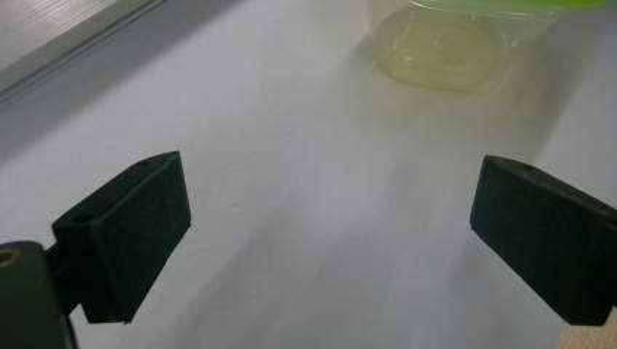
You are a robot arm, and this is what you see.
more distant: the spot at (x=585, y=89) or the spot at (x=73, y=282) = the spot at (x=585, y=89)
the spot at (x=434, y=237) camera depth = 13 centimeters
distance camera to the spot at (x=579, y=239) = 6 centimeters
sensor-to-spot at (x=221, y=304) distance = 12 centimeters
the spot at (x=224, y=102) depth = 17 centimeters
